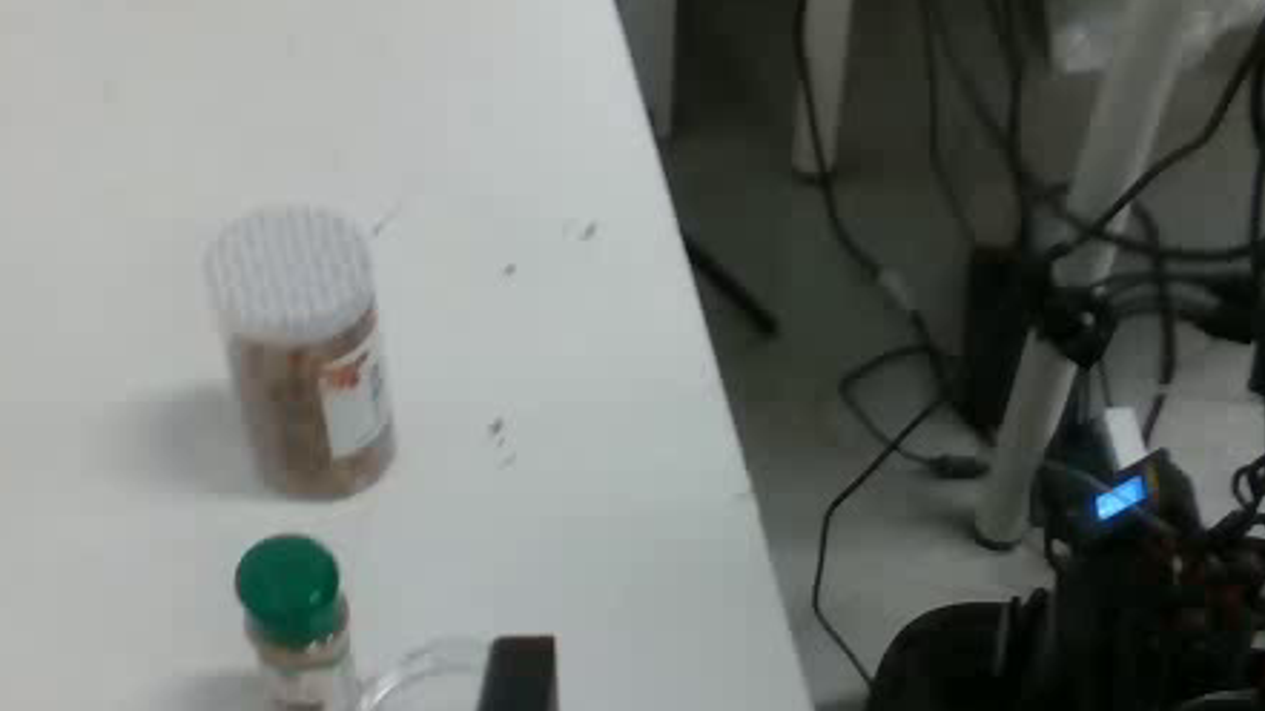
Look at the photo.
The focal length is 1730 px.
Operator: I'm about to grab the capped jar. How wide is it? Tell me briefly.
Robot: Roughly 0.061 m.
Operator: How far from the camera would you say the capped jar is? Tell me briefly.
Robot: Maybe 0.679 m.
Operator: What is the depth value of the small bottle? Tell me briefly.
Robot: 0.619 m.
